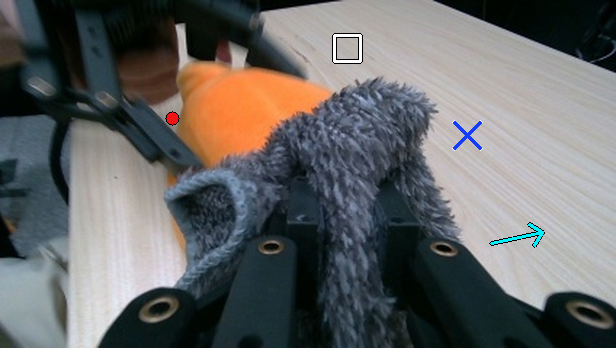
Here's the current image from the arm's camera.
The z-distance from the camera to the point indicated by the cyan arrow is 218 mm.
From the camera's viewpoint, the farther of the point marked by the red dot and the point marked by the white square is the point marked by the white square.
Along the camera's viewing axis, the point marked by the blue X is 295 mm out.
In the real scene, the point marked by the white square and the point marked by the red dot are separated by 252 mm, point to point.
